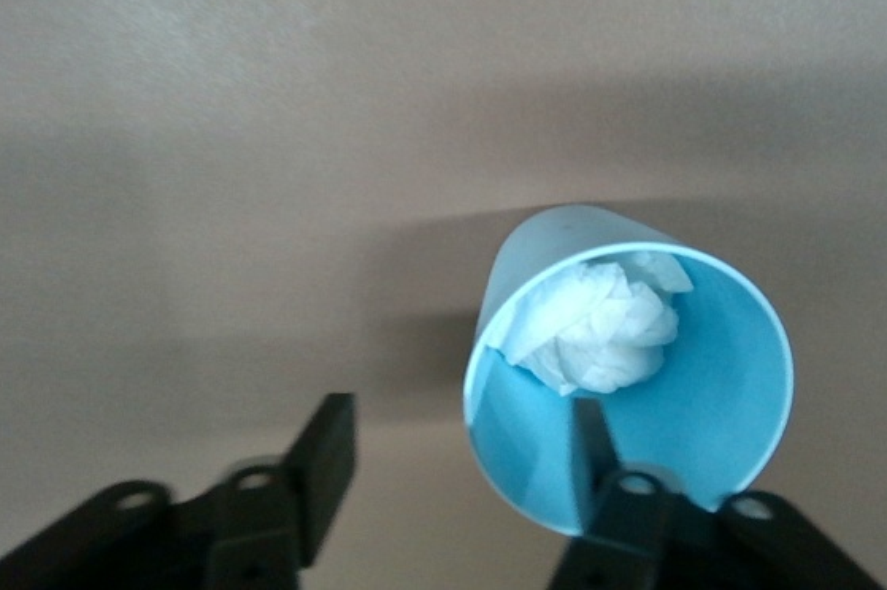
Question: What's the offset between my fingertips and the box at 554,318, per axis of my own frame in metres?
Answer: Not found

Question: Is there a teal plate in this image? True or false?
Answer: False

